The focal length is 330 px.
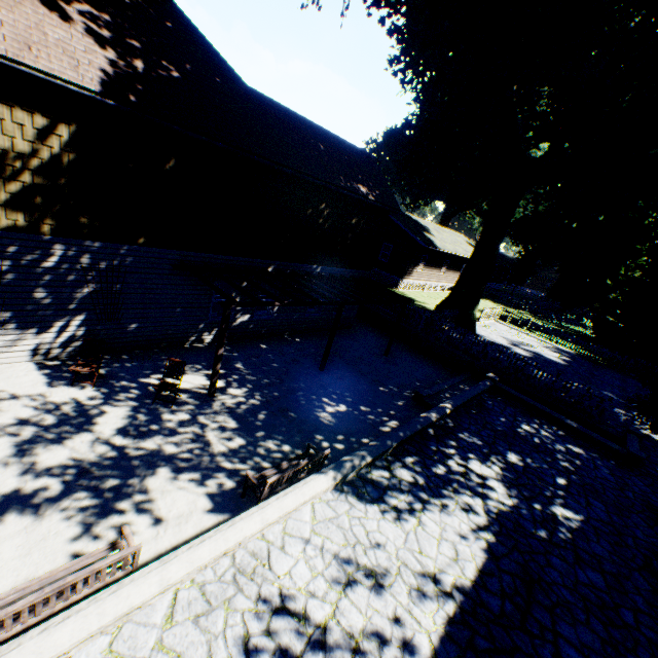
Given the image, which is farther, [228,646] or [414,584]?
[414,584]

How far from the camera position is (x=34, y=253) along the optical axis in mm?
8078

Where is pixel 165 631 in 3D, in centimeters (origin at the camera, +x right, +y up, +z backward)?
(-194, -359, -390)

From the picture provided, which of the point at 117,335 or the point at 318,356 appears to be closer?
the point at 117,335

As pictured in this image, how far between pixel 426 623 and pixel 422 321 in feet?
50.3

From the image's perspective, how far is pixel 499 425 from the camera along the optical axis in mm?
11195

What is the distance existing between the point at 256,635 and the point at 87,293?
9171 millimetres

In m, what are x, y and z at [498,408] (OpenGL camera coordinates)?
(6.38, -3.00, -12.41)

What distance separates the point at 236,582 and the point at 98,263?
8606 mm

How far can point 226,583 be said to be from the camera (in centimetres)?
454

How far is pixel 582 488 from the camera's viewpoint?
9.10 m

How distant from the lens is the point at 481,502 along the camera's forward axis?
24.5 feet

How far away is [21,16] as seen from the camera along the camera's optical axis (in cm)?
695

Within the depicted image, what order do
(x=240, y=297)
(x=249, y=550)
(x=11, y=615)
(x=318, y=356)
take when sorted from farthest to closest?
(x=318, y=356)
(x=240, y=297)
(x=249, y=550)
(x=11, y=615)

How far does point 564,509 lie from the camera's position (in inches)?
318

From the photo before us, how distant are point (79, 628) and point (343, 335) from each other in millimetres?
15087

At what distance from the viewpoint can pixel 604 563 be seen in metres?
6.82

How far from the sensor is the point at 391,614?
4.78m

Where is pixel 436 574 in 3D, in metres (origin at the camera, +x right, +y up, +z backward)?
(1.81, -4.14, -5.55)

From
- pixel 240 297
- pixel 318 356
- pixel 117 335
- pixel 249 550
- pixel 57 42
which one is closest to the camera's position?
pixel 249 550

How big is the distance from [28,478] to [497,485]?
32.9ft

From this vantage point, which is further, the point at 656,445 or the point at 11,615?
the point at 656,445

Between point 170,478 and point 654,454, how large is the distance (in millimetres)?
16839
